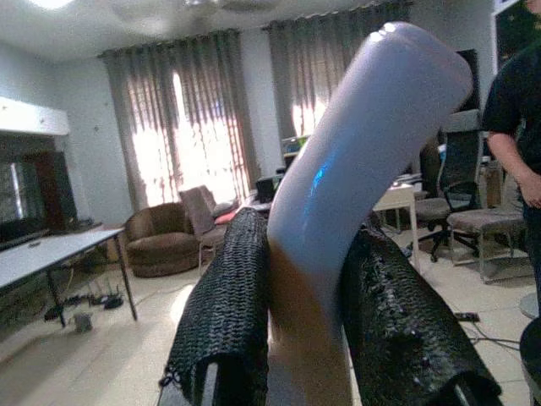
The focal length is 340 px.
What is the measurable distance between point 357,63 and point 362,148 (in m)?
0.024

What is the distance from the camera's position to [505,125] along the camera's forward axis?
1.037 meters

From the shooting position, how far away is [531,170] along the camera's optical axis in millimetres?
988

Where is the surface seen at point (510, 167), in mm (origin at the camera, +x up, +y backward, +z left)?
(97, -1022, -726)

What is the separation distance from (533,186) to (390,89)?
3.792 ft

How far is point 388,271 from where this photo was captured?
0.230ft

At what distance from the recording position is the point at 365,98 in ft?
0.252

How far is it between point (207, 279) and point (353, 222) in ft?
0.110

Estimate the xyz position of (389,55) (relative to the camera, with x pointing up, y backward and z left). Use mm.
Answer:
(31, -74, -26)

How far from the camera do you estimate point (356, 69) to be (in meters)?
0.080

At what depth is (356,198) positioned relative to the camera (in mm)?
74

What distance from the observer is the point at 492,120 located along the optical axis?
3.455 feet

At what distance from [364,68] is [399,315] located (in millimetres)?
53

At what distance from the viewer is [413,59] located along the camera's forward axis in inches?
2.84

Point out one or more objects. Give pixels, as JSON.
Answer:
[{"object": "brown armchair", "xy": [161, 245]}, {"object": "long grey table", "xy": [51, 249]}]
